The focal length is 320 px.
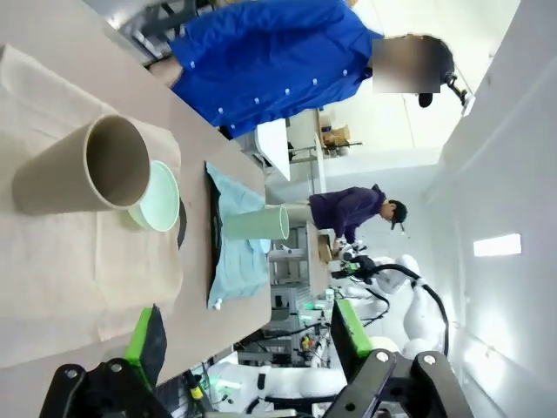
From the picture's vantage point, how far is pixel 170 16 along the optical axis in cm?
157.3

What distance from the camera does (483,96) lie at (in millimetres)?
2468

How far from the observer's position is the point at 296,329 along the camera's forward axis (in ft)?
8.00

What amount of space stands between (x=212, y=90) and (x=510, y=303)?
2.98m

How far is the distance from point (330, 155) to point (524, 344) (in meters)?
3.85

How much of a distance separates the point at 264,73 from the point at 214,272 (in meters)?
0.56

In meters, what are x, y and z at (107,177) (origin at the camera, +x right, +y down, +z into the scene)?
(-0.177, -0.042, 0.308)

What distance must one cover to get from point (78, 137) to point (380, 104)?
5215mm

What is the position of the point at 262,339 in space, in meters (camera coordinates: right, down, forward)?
(-0.082, 1.050, 2.554)

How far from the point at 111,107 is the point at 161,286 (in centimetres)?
31.3

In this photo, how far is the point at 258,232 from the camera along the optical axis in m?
0.80

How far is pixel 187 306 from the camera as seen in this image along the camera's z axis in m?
0.62

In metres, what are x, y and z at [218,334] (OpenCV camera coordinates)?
(-0.133, 0.298, 0.746)

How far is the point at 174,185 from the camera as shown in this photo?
52.8cm

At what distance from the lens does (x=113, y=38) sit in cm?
145.9

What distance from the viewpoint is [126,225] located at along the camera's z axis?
467 mm

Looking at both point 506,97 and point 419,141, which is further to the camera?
point 419,141

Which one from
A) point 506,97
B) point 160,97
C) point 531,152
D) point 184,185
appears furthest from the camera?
point 506,97

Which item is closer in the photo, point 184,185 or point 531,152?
point 184,185

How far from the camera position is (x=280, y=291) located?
2584 millimetres

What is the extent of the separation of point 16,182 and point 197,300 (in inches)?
18.35

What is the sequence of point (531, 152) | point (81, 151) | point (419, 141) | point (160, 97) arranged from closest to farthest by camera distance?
point (81, 151), point (160, 97), point (531, 152), point (419, 141)

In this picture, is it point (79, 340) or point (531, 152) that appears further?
point (531, 152)
